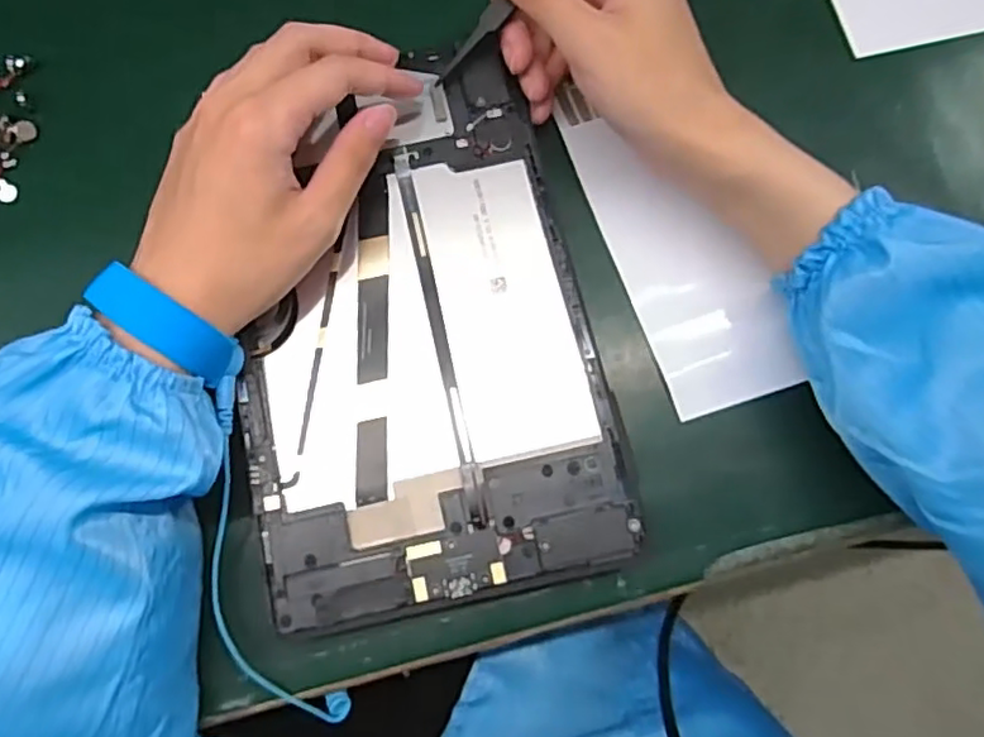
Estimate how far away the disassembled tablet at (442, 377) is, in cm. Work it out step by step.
Opposite edges: (408, 55), (525, 589)
Real size ≈ 23.3 cm
Apparent size = √((525 - 408)² + (589 - 55)²) = 547 px
Focal length ≈ 730 px
Distance = focal length · real size / apparent size = 730 · 23.3 / 547 = 31.1 cm
